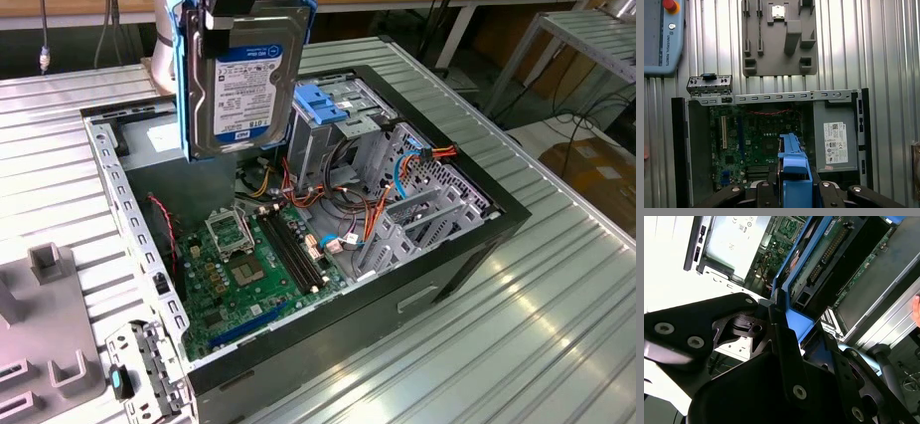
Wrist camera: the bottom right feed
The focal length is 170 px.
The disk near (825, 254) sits 0.118 m from the camera.
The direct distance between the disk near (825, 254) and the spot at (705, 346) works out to 0.096 m.
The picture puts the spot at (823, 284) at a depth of 0.124 m.
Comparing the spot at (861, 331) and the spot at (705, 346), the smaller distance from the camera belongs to the spot at (705, 346).
